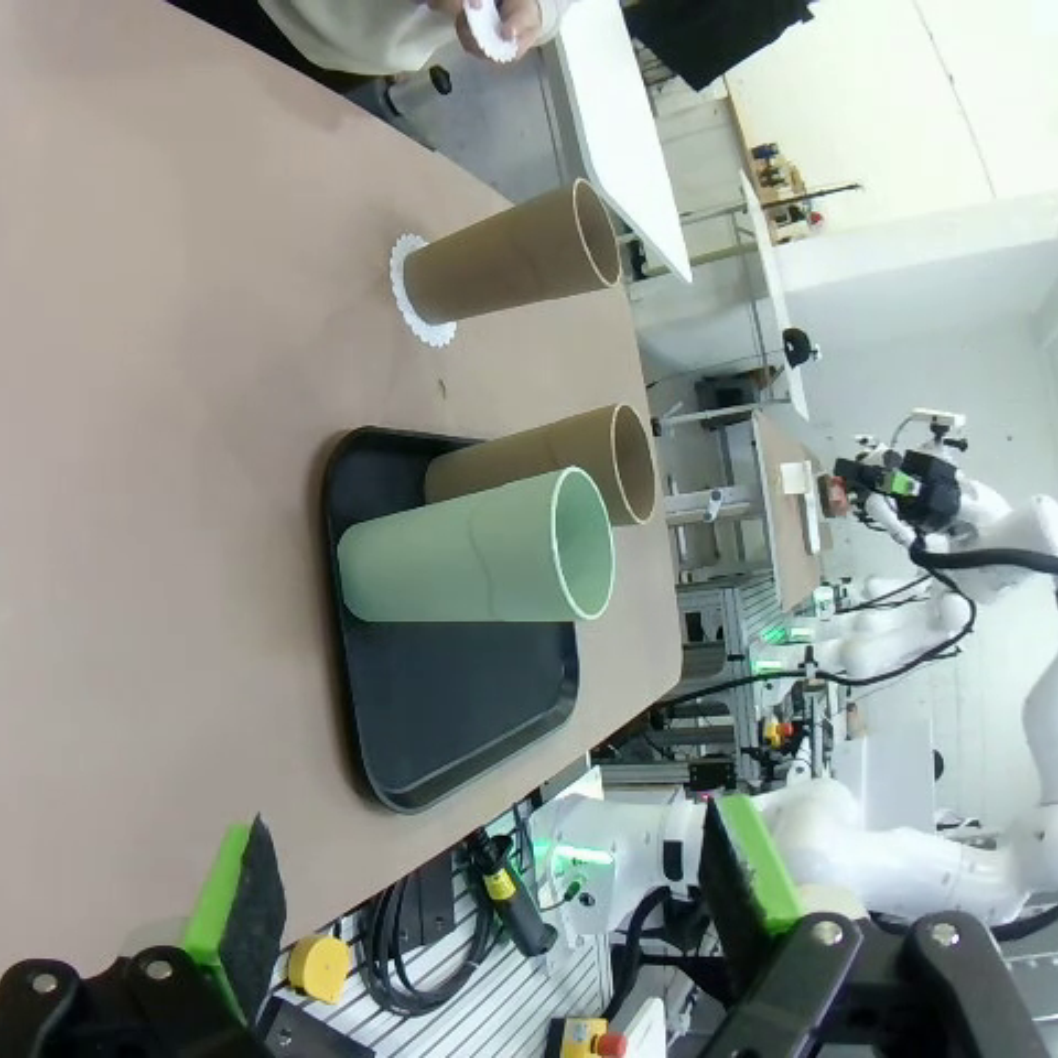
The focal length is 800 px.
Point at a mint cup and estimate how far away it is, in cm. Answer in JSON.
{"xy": [479, 556], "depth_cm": 43.5}
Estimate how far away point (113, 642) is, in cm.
35.5
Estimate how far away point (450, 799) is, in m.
0.577
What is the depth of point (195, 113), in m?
0.434
